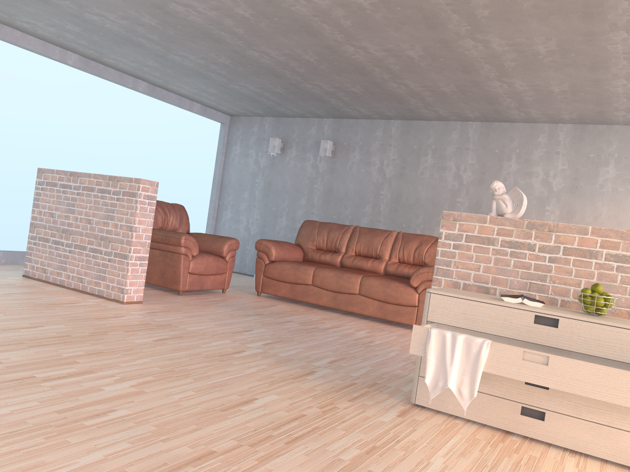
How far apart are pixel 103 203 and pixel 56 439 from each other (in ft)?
10.5

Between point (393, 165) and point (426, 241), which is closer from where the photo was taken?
point (426, 241)

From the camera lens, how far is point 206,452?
6.32ft

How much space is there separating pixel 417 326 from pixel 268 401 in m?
0.79

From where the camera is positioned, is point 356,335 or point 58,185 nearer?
point 356,335

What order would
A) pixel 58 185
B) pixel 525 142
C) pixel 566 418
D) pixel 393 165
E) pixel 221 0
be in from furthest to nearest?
pixel 393 165
pixel 525 142
pixel 58 185
pixel 221 0
pixel 566 418

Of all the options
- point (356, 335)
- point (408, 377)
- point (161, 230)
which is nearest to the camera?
point (408, 377)

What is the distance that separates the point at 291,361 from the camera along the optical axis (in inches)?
134

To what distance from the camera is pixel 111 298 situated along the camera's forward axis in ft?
15.1

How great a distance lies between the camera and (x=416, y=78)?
541cm

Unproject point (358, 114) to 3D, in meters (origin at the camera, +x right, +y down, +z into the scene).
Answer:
(0.59, -1.64, 7.37)

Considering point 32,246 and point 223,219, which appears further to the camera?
point 223,219

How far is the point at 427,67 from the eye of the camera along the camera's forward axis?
5.03 meters

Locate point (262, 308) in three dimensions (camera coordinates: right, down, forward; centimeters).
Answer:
(-52, 71, 539)

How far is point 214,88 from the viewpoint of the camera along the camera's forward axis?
23.2 feet

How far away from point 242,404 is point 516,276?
165cm

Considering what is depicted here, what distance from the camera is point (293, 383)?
2.94m

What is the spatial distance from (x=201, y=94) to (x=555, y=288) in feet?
19.1

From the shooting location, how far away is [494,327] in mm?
2638

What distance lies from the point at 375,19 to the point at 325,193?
389 centimetres

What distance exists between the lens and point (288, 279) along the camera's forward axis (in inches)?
236

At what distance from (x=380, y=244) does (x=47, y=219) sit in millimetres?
3466

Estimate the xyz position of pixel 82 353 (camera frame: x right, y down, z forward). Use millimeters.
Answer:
(-1249, 632, 2926)
